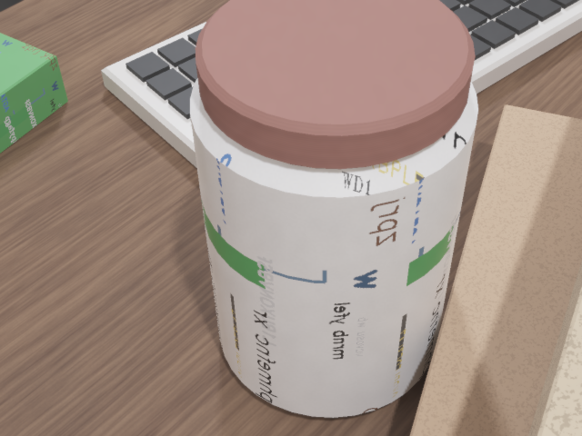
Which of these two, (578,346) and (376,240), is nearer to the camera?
(578,346)

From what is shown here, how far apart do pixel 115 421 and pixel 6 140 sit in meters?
0.167

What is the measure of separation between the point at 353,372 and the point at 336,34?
0.111 meters

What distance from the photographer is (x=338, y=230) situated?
230 millimetres

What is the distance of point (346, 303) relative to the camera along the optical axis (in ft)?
0.830

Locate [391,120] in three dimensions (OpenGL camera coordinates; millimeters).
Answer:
(25, 24, -212)

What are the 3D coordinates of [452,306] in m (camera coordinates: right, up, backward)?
(0.056, -0.031, -0.294)

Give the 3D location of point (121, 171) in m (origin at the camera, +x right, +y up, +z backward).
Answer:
(-0.079, 0.022, -0.398)

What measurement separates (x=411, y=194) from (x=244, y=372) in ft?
0.357

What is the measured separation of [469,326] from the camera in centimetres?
28.8

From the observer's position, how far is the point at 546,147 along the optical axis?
350 mm

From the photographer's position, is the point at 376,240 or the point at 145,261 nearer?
the point at 376,240

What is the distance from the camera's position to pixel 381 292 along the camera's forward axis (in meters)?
0.252

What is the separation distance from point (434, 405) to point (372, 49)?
0.113 m

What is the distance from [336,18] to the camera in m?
0.243

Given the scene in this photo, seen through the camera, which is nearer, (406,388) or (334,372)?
(334,372)

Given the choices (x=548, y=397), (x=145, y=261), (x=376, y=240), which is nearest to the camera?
(x=548, y=397)

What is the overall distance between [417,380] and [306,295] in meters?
0.078

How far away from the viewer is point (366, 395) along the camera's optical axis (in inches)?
11.49

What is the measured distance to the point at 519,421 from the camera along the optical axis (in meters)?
0.262

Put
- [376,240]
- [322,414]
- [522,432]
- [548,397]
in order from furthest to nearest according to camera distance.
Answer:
[322,414] → [522,432] → [376,240] → [548,397]

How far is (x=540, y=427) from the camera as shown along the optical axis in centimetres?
18.0

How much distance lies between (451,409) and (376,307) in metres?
0.041
